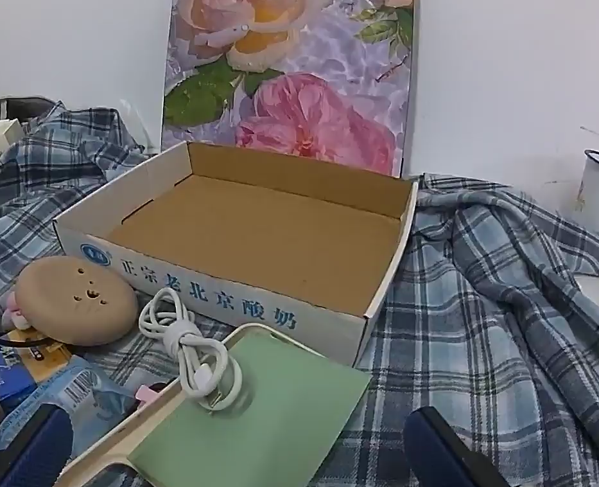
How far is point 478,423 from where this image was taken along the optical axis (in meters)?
0.176

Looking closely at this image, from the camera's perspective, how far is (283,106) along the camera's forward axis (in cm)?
42.2

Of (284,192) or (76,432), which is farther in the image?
(284,192)

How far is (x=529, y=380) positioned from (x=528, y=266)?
0.110 m

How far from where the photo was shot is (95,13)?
0.498 meters

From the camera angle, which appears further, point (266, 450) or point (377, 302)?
point (377, 302)

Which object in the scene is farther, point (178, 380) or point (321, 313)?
point (321, 313)

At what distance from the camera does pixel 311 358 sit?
0.607ft

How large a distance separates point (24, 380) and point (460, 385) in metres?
0.243

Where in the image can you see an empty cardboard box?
(255,276)

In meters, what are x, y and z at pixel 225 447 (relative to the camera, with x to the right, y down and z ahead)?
(-0.029, 0.083, 0.143)

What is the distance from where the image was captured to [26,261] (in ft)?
0.970

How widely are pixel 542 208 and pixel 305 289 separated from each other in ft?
0.854

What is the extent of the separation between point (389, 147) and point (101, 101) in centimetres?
47.5

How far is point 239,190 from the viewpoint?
39.0 cm

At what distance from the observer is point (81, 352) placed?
0.676ft

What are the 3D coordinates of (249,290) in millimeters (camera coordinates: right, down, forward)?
(-27, 26, 214)

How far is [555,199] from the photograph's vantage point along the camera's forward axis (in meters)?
0.460

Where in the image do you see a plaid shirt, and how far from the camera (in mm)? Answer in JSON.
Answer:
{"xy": [525, 353], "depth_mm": 211}
